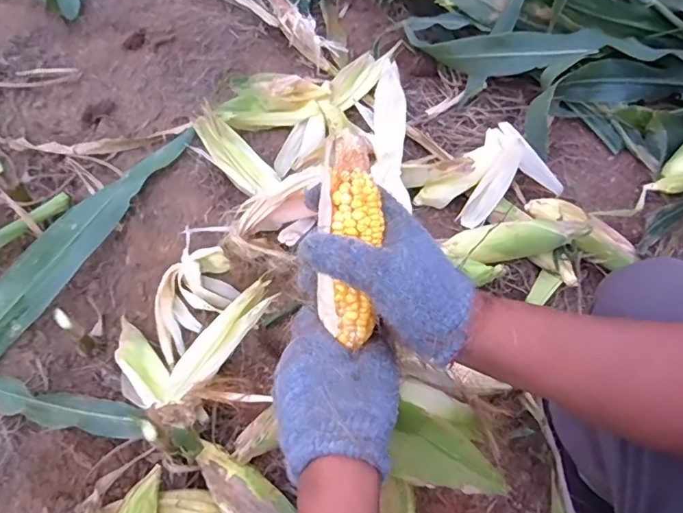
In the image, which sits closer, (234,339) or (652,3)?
(234,339)

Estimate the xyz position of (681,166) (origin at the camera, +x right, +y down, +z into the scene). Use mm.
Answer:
(677, -179, 973)

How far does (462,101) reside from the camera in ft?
3.74

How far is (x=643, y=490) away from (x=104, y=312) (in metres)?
0.88

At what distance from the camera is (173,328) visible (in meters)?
0.89

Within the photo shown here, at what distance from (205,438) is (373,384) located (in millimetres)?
519

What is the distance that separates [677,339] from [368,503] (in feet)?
0.79

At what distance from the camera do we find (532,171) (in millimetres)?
991

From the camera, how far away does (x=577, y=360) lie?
33.9 centimetres

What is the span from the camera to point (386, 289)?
1.101 ft

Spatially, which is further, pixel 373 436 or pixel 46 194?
pixel 46 194

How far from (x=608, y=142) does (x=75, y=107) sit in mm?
1167

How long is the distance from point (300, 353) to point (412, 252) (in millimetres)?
105

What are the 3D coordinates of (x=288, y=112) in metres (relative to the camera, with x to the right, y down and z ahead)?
(-0.112, -0.311, 1.135)

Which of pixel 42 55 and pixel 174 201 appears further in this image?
pixel 42 55

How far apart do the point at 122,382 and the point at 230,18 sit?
0.96 metres

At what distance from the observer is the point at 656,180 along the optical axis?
977 mm

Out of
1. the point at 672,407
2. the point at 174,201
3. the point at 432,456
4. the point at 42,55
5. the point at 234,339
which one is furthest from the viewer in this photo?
the point at 42,55

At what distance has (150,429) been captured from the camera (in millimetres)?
703

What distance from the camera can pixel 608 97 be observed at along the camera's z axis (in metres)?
1.05

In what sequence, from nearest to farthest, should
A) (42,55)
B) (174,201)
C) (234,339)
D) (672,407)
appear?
(672,407)
(234,339)
(174,201)
(42,55)

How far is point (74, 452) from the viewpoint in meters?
0.80

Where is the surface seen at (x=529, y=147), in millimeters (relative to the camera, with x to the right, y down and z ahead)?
(374, -214, 991)
